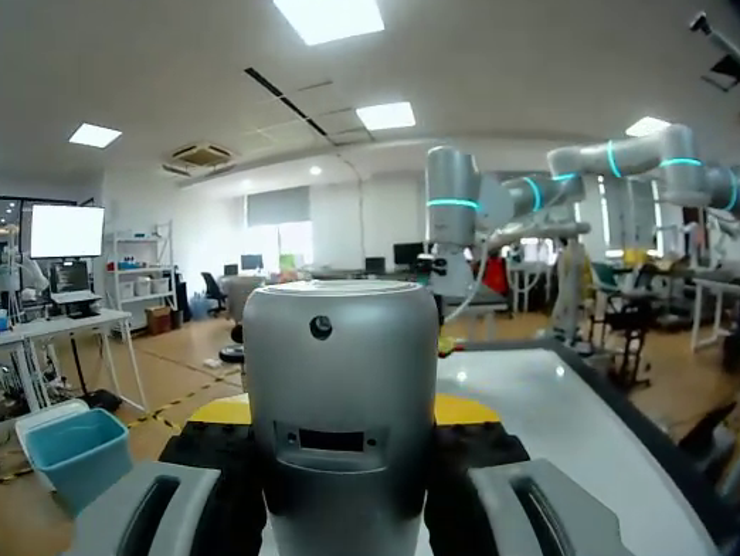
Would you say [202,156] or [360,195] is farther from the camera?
[360,195]

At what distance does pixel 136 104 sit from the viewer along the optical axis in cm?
187.5

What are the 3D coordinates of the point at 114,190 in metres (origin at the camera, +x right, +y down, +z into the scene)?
(-3.975, -1.338, 3.274)

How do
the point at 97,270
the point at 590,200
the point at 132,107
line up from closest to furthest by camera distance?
1. the point at 132,107
2. the point at 97,270
3. the point at 590,200

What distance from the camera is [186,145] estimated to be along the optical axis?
313.6cm

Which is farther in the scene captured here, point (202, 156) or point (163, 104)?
point (202, 156)

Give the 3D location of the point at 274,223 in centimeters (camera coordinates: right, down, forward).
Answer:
(-173.5, -99.1, 521.1)

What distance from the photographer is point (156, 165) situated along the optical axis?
11.634 ft

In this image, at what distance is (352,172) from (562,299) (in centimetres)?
393.2

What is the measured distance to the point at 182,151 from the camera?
326.9 centimetres

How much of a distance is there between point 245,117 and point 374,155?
206.8cm

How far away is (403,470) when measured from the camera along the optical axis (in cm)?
6.7

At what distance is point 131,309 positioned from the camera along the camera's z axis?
3.517m

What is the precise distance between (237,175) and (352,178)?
198.2cm

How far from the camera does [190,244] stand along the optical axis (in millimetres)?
4765

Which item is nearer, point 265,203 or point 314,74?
point 314,74

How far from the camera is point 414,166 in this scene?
4.733 m

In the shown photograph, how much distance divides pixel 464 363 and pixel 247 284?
4.573 m

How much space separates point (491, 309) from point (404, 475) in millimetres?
1657

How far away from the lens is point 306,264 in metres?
5.165

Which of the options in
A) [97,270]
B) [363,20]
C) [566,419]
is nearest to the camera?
[566,419]

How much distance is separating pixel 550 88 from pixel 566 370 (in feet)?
9.868

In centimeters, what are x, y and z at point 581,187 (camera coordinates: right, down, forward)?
(62.8, -25.4, 69.3)
